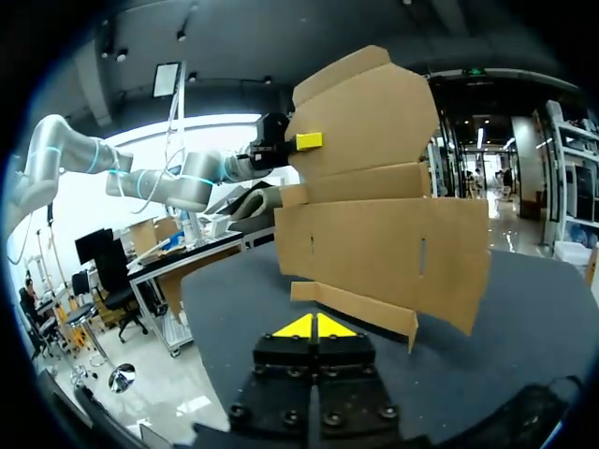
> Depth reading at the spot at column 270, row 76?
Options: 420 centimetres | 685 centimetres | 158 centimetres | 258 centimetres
258 centimetres
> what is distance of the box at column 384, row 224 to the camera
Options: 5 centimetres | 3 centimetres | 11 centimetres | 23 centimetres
23 centimetres
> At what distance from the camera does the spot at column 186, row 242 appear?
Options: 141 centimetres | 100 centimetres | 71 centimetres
141 centimetres
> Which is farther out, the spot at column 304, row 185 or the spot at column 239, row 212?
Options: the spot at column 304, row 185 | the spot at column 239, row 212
the spot at column 239, row 212
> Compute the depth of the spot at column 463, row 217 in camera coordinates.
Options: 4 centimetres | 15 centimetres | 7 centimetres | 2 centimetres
15 centimetres
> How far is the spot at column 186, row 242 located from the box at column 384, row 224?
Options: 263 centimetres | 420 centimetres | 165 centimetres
165 centimetres
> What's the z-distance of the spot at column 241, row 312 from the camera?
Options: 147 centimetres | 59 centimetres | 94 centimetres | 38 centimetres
38 centimetres
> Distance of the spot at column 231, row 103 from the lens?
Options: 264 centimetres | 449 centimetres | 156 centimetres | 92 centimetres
264 centimetres
